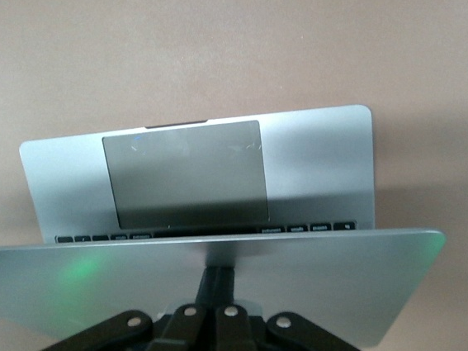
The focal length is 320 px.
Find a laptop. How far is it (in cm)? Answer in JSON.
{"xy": [293, 170], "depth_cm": 25.5}
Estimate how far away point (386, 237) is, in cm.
13.7
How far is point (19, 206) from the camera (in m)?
0.306
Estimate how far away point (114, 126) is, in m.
0.275
